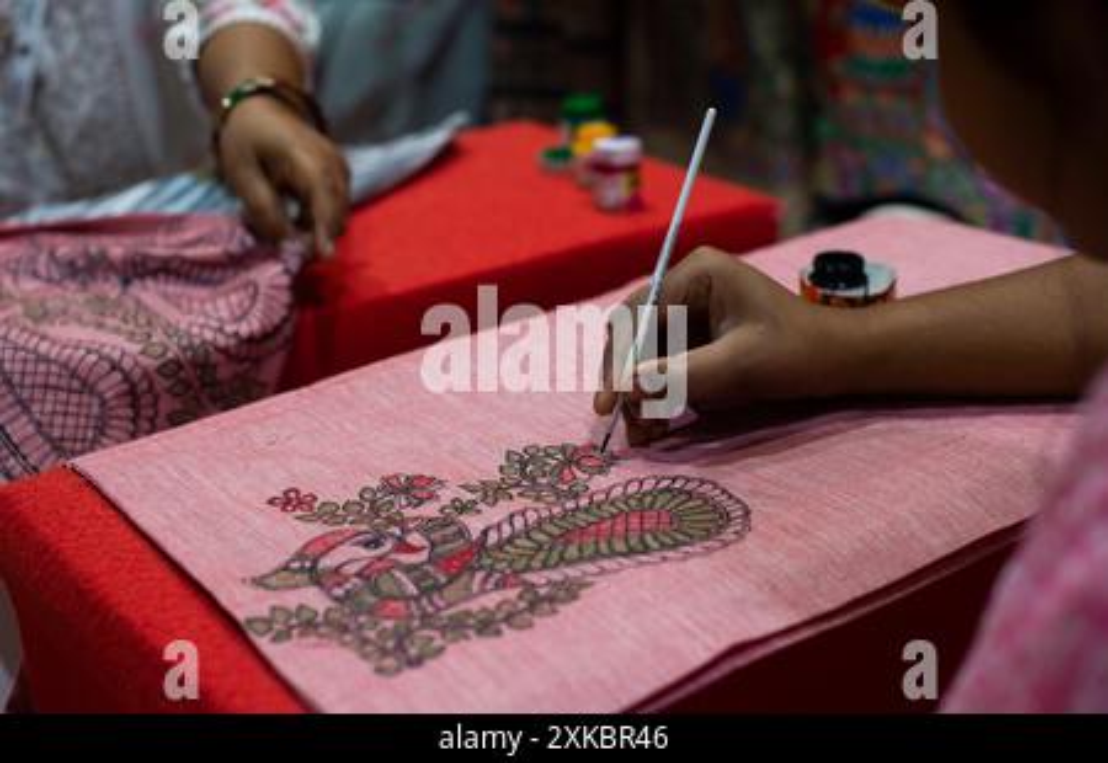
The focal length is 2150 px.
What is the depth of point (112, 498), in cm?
96.7
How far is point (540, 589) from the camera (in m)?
0.89
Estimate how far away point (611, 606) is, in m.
0.88
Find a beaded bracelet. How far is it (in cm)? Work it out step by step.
Position in the image: (272, 92)
Edge pixels: (220, 104), (316, 102)
Apparent size = sqrt((316 - 220)**2 + (104 - 102)**2) = 96 px
Real size ~ 6.1 cm
Distance = focal length * real size / apparent size = 2150 * 6.1 / 96 = 136.6 cm
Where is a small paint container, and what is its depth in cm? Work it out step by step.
Position in the image: (848, 281)
Edge pixels: (801, 276), (895, 284)
Apparent size = sqrt((895 - 801)**2 + (284 - 276)**2) = 94 px
Real size ~ 4.7 cm
Distance = focal length * real size / apparent size = 2150 * 4.7 / 94 = 107.5 cm
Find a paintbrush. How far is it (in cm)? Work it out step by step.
Position in the image: (663, 267)
Edge pixels: (604, 451), (712, 109)
Apparent size = sqrt((712 - 604)**2 + (451 - 109)**2) = 359 px
Real size ~ 17.1 cm
Distance = focal length * real size / apparent size = 2150 * 17.1 / 359 = 102.4 cm
